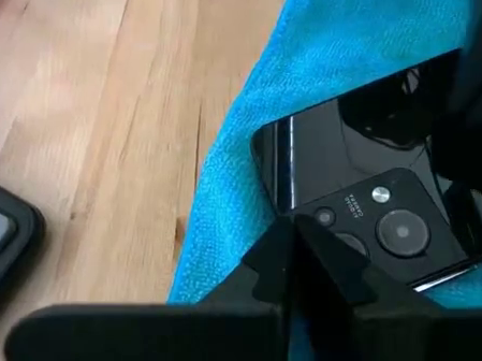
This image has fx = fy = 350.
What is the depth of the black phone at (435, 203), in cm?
10.8
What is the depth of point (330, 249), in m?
0.080
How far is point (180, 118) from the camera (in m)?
0.145
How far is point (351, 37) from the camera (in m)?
0.136
